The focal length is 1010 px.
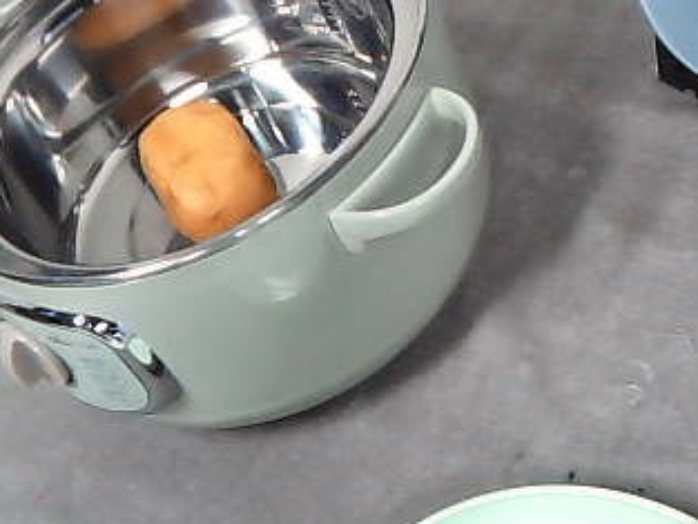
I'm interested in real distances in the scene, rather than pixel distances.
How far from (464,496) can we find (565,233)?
0.473 ft

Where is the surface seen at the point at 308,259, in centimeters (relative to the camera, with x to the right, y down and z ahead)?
(-1.6, -0.1, 39.0)

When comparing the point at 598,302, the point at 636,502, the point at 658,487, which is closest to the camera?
the point at 636,502

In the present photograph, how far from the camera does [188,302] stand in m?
0.388

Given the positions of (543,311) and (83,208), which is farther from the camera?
(83,208)

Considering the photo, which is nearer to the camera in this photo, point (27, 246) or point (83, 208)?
point (27, 246)

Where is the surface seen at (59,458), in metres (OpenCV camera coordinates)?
(-0.148, 0.100, 0.509)

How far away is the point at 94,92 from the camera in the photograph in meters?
0.530

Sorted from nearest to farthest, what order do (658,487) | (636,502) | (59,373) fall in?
(636,502) < (658,487) < (59,373)

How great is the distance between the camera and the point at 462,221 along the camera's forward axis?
1.398 ft

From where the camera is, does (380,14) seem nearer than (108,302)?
No

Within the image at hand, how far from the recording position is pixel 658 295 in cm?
45.7

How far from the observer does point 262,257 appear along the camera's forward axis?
382 millimetres

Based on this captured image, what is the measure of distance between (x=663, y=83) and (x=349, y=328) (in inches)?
9.10

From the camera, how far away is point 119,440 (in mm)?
504

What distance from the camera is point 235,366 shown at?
1.367ft

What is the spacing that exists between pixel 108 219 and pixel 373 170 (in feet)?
0.648

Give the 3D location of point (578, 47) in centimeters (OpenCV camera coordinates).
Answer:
(12.7, -11.9, 57.0)

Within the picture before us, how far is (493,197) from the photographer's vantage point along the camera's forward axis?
523 mm

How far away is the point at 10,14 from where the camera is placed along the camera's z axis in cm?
50.9

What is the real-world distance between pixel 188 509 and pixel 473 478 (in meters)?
0.136

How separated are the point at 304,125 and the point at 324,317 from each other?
170mm

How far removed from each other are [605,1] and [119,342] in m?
0.350
